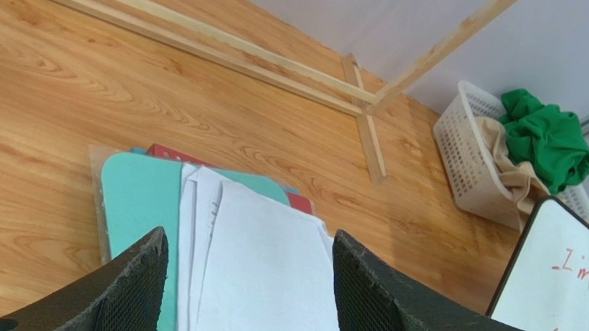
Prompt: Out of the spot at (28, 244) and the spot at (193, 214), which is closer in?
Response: Should be the spot at (28, 244).

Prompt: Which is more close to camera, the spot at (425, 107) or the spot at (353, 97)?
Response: Should be the spot at (353, 97).

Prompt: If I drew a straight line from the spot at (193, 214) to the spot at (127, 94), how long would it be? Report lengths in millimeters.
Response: Approximately 183 mm.

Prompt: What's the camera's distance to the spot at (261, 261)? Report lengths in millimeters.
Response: 496 mm or so.

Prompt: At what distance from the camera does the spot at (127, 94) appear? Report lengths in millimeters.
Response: It's 536 mm away.

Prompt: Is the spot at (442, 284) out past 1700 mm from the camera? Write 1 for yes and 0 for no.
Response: 0

